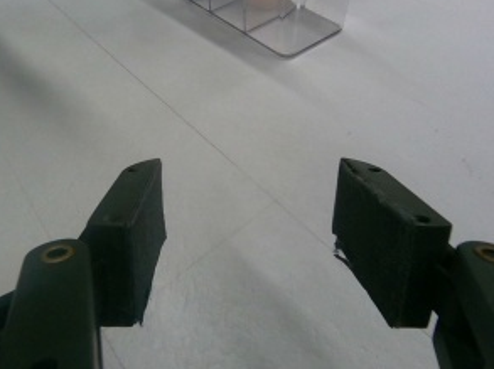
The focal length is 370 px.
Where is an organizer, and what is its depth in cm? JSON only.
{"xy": [284, 2], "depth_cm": 21.7}
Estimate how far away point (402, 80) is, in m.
0.224
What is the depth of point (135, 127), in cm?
21.2
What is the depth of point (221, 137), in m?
0.203
